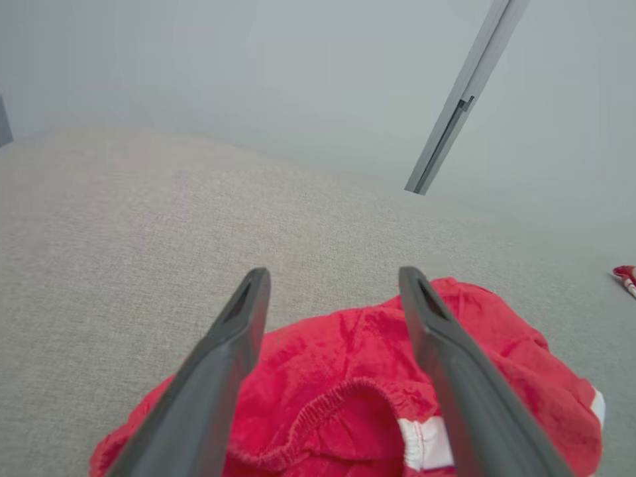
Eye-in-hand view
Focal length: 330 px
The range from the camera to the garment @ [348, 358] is 210 mm.
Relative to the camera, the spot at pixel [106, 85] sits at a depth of 680 mm.
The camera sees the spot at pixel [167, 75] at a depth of 672 mm.
